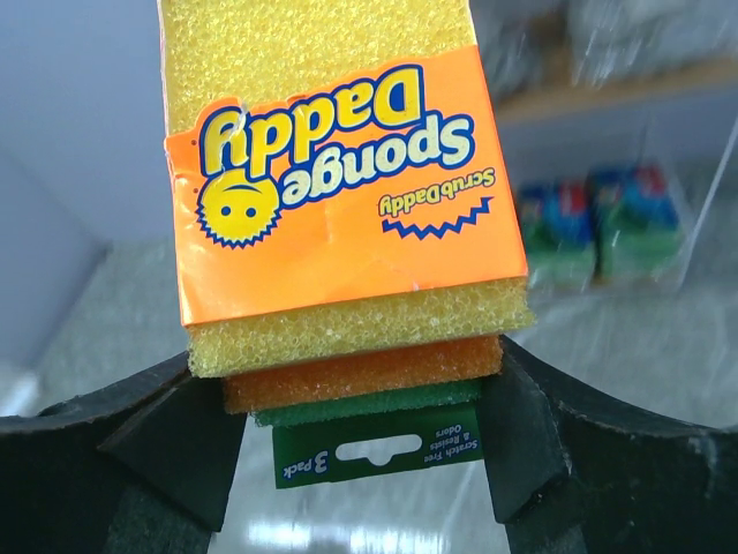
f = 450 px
Can u tell how long the orange pack is
(Unit: centimeters) Just the number. 7.2
To grasp the orange pack, what opening width is needed? (Unit: centimeters) Just the number. 4.8
Tell me the distance between the camera and the orange pack. (Unit: centimeters) Just the number. 9.6
